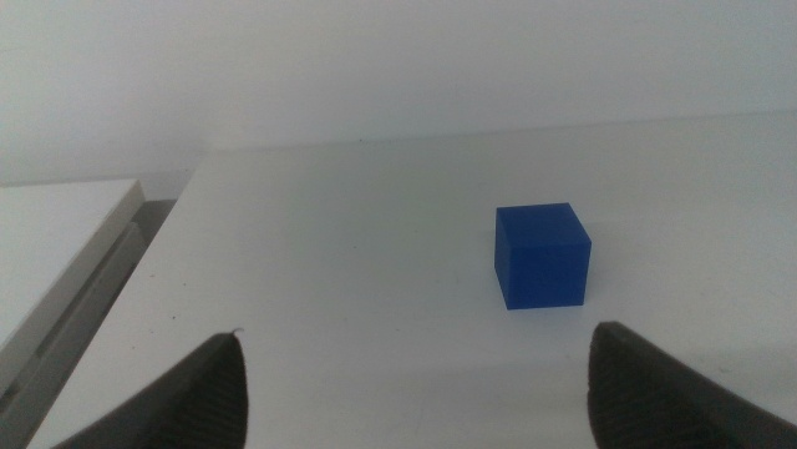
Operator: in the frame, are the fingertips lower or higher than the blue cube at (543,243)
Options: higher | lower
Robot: lower
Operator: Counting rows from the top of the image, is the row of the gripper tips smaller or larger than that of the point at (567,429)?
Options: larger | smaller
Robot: smaller
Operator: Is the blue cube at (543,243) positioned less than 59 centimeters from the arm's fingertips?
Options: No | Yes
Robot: Yes
